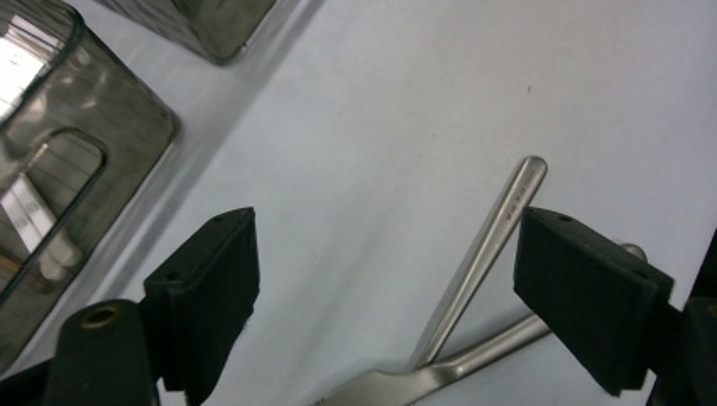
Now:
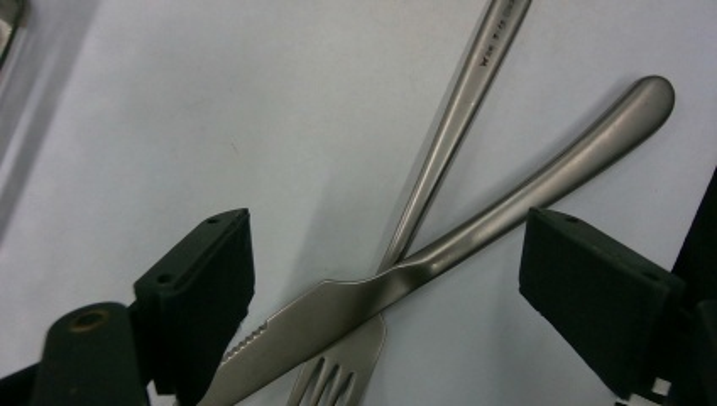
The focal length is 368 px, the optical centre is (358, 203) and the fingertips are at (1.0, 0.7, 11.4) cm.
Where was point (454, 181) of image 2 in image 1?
[480, 302]
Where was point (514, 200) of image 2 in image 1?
[523, 326]
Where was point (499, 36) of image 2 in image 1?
[520, 199]
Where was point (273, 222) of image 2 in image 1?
[334, 315]
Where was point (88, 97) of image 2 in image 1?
[208, 198]
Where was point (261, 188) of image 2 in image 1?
[330, 287]
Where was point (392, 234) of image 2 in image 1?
[429, 338]
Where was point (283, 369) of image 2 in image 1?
out of view
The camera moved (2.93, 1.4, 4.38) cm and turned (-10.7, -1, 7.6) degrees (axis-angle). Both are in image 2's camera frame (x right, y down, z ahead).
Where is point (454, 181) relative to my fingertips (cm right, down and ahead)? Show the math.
Match in image 1: (480, 302)
Lens distortion: small
Corrected for the turn = (480, 302) rotated by (10.7, 1, -7.6) degrees = (491, 215)
Shift in x = 491 − 454 = 37 px
Pixels from centre = 491 − 358 = 133 px
Depth = (focal length × move right − pixels from centre × move ahead) ÷ shift = (368 × 2.93 − 133 × 4.38) ÷ 37 = (1078.24 − 582.54) ÷ 37 = 495.7 ÷ 37 = 13.4 cm
Right of the camera = (x − centre x) × depth ÷ focal length = (454 − 358) × 13.4 ÷ 368 = 3.5 cm
Down from the camera = (y − centre y) × depth ÷ focal length = (181 − 203) × 13.4 ÷ 368 = -0.8 cm
Offset = (right, down, depth) − fingertips = (3.5, -0.8, 13.4) − (1.0, 0.7, 11.4) = (2.5, -1.5, 2.0) cm
Would closing now pinch that exact spot? no
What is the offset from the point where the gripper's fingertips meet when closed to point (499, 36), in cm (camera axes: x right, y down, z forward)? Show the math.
Match in image 1: (520, 199)
Lens distortion: small
Corrected for the turn = (520, 199) rotated by (10.7, 1, -7.6) degrees = (525, 106)
Shift in y = 106 − 36 = 70 px
Pixels from centre = 106 − 203 = -97 px
Depth = (focal length × move down − pixels from centre × move ahead) ÷ shift = (368 × 1.4 − (-97) × 4.38) ÷ 70 = (515.2 − (-424.86)) ÷ 70 = 940.06 ÷ 70 = 13.4 cm
Right of the camera = (x − centre x) × depth ÷ focal length = (499 − 358) × 13.4 ÷ 368 = 5.1 cm
Down from the camera = (y − centre y) × depth ÷ focal length = (36 − 203) × 13.4 ÷ 368 = -6.1 cm
Offset = (right, down, depth) − fingertips = (5.1, -6.1, 13.4) − (1.0, 0.7, 11.4) = (4.1, -6.8, 2.0) cm
Would closing now pinch that exact spot? no
